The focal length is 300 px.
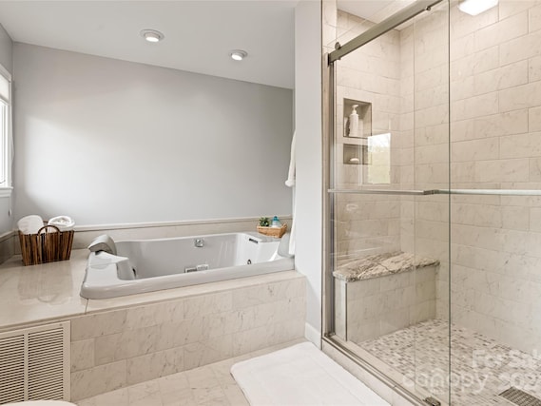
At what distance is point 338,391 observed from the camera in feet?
4.92

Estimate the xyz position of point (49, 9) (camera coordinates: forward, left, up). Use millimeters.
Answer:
(2078, 1556, 1360)

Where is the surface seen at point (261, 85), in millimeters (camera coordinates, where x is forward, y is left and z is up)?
(3598, 106, 1423)

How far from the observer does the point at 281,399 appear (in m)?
1.43

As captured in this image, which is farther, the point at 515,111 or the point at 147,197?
the point at 147,197

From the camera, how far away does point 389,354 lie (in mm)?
1693

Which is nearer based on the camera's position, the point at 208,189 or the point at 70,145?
the point at 70,145

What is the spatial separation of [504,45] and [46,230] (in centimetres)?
345

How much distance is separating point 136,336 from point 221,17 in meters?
2.17

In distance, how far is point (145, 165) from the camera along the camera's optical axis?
9.86ft

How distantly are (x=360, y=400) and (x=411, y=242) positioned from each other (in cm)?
90

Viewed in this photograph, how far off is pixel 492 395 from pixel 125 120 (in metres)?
3.41

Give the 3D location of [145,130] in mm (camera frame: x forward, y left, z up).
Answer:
(2997, 1262, 731)

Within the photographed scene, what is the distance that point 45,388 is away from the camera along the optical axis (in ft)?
4.45

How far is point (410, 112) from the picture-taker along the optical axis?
1753mm

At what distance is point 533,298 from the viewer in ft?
5.91

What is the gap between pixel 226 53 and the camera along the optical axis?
9.10ft

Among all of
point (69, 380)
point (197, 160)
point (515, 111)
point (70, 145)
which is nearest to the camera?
point (69, 380)

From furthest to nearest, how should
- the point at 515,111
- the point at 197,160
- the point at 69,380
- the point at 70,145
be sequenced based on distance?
the point at 197,160
the point at 70,145
the point at 515,111
the point at 69,380

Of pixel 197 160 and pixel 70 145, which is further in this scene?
pixel 197 160

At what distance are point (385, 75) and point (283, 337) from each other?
5.79 feet

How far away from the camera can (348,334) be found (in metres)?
1.85

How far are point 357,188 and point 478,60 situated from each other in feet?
3.74
